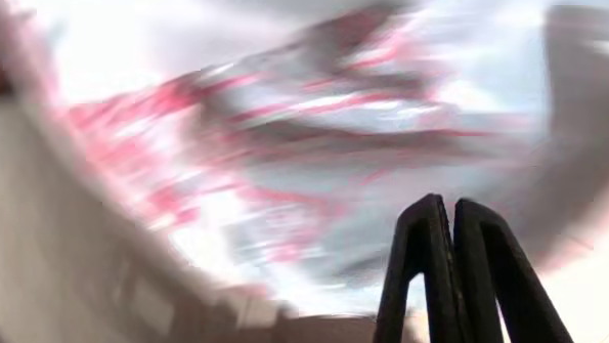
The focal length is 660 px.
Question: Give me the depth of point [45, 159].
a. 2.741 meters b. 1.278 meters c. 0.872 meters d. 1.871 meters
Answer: c

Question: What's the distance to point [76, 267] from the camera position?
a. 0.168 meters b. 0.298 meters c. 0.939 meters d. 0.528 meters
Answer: c

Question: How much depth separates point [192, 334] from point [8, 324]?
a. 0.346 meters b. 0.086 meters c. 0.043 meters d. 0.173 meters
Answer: a

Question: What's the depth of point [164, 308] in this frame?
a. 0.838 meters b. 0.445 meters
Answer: a

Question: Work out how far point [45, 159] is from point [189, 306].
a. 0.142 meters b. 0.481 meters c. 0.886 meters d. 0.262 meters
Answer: d

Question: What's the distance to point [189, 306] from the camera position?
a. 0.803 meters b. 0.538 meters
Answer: a

